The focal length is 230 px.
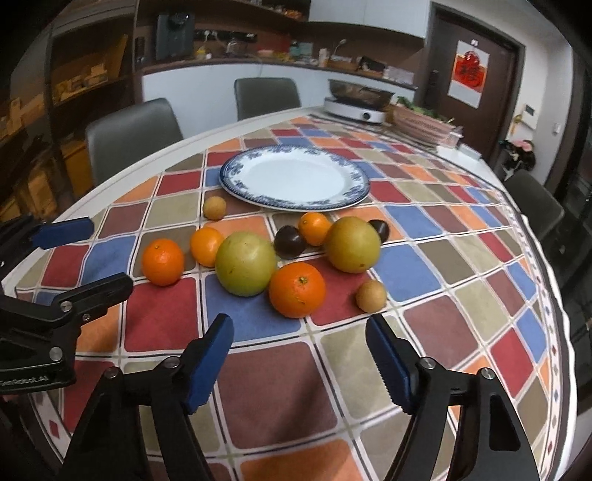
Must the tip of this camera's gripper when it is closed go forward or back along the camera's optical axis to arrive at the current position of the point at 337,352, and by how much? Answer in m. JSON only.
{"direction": "forward", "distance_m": 0.021}

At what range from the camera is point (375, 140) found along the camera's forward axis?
54.6 cm

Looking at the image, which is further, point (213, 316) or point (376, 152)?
point (376, 152)

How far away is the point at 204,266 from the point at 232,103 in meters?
1.23

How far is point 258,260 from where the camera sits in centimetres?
15.6

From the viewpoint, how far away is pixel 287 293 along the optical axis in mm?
150

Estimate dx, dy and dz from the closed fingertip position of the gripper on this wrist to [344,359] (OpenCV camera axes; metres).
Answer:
(0.031, 0.037, 0.017)

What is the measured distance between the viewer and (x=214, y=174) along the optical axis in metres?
0.32

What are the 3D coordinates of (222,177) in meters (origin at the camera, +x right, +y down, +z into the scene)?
(-0.103, -0.104, 0.281)

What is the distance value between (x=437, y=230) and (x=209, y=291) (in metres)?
0.28

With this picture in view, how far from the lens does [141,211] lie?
0.24 meters

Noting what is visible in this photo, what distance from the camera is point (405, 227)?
264mm

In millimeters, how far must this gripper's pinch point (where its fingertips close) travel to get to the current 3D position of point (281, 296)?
28

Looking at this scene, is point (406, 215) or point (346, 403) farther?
point (406, 215)

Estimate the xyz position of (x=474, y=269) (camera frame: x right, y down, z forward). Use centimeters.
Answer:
(22.0, 1.8, 22.5)

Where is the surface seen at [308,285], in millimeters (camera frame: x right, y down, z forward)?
(6, 20, 151)

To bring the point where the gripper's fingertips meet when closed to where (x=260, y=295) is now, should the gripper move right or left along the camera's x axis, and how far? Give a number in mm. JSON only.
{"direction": "left", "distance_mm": 32}

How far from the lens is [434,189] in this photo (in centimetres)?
36.7

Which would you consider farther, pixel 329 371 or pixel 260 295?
pixel 260 295

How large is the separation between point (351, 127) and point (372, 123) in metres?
0.15

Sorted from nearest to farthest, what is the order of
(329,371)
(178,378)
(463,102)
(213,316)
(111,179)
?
1. (178,378)
2. (329,371)
3. (213,316)
4. (111,179)
5. (463,102)

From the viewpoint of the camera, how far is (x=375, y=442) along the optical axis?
10.3 cm

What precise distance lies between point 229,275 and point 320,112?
2.784ft

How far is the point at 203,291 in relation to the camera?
0.573 feet

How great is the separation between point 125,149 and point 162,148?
14.7 centimetres

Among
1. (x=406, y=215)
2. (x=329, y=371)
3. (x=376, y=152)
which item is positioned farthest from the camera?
(x=376, y=152)

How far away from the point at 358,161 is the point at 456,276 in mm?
284
